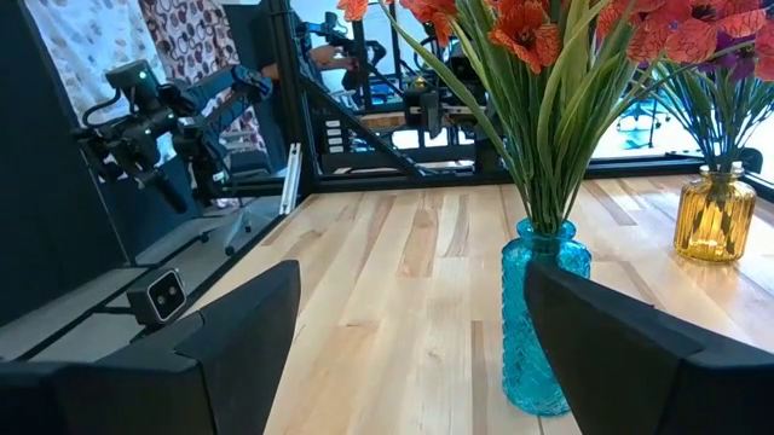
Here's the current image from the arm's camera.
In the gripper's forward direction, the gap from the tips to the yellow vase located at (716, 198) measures 28.0 centimeters.
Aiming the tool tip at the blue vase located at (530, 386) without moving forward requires 8.4 centimeters to the right and 14.0 centimeters down.
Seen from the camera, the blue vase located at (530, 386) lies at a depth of 25.6 centimeters.
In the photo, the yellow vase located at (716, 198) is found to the right of the gripper.
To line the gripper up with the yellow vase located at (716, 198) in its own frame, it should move 32.5 centimeters to the right and 6.9 centimeters down.
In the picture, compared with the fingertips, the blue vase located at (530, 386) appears lower.
